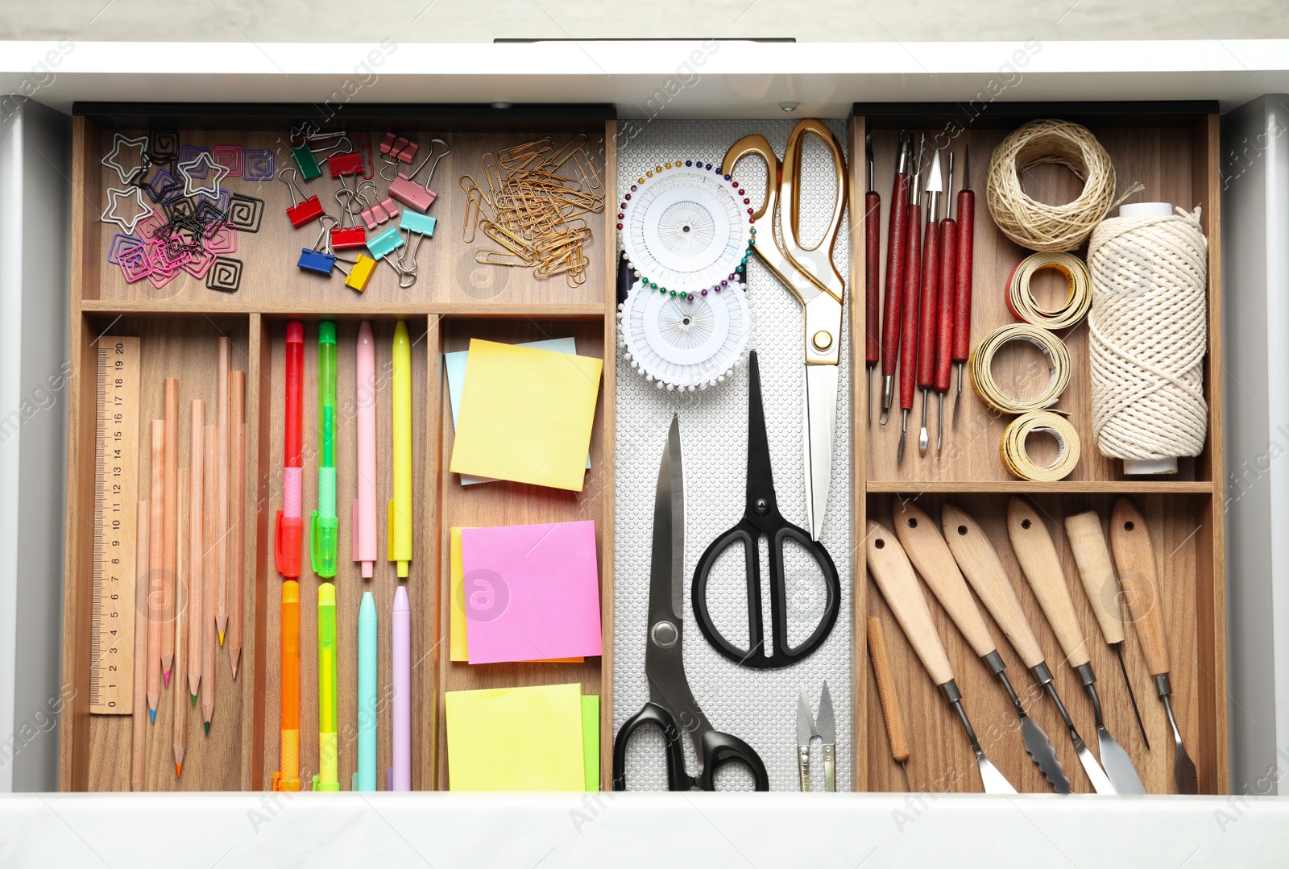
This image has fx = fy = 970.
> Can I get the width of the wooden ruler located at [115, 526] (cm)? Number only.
2.2
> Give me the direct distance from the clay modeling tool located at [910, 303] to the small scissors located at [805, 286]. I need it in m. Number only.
0.059
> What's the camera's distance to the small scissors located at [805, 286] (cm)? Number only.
55.1
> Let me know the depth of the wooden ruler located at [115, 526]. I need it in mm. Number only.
543
